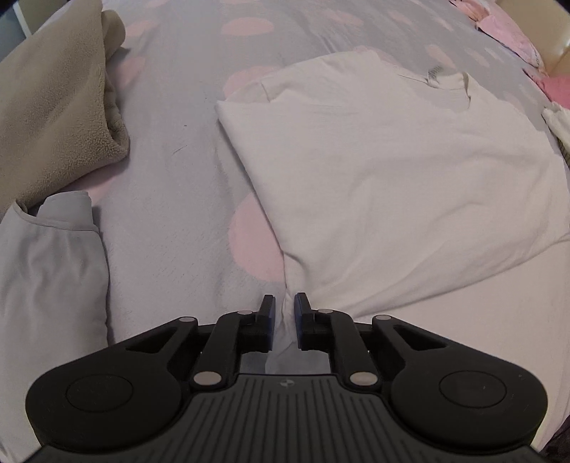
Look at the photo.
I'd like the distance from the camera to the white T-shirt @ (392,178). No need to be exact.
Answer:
roughly 19 centimetres
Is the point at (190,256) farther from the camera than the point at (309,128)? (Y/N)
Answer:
N
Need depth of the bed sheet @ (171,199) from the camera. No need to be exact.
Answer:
roughly 18 centimetres
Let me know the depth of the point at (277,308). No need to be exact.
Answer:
roughly 16 centimetres
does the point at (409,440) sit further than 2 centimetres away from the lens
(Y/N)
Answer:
Y
